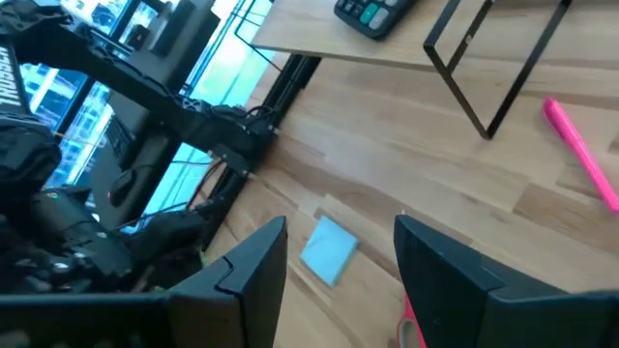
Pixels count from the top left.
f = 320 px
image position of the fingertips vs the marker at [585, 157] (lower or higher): lower
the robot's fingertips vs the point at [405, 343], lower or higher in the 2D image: higher
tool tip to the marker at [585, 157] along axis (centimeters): 20
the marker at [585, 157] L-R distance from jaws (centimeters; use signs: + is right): +25
